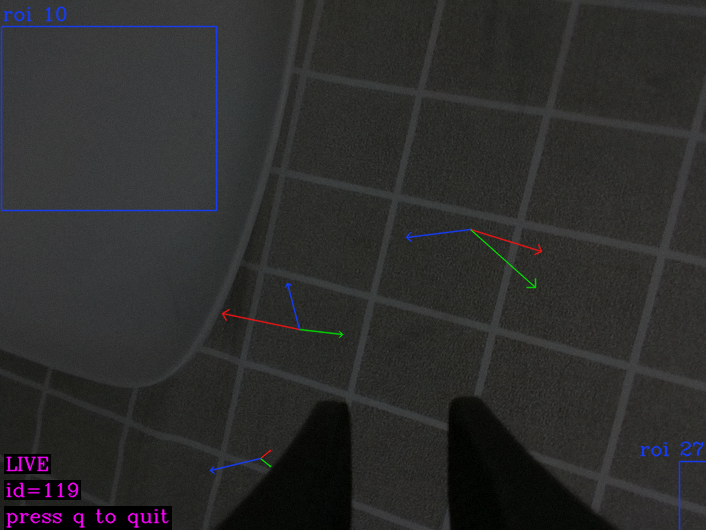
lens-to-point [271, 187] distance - 27.3cm.
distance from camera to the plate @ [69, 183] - 30.5cm.
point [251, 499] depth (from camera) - 8.3cm.
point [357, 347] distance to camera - 25.9cm.
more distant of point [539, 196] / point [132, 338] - Point [132, 338].
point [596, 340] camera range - 22.9cm.
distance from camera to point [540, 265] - 23.6cm.
